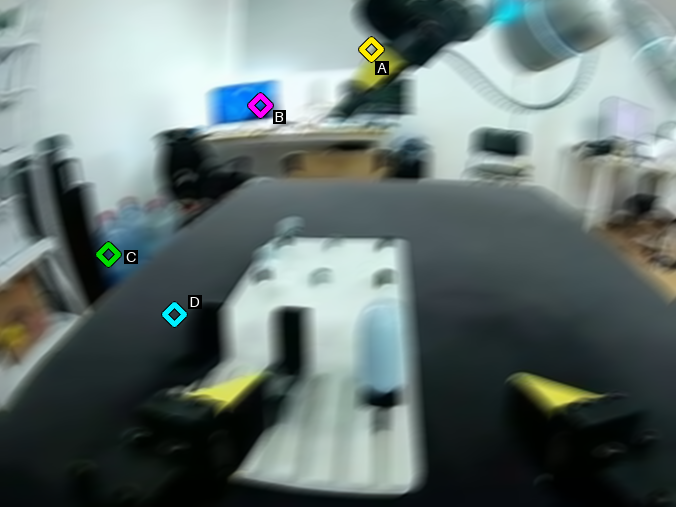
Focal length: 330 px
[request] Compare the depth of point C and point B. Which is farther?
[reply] Point B sits farther back.
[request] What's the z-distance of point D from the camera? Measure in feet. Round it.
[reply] Its depth is about 1 foot.
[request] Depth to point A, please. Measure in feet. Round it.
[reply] Depth: 8 feet.
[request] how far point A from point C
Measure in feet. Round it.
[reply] Roughly 8 feet.
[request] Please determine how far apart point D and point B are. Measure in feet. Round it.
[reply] approx 9 feet
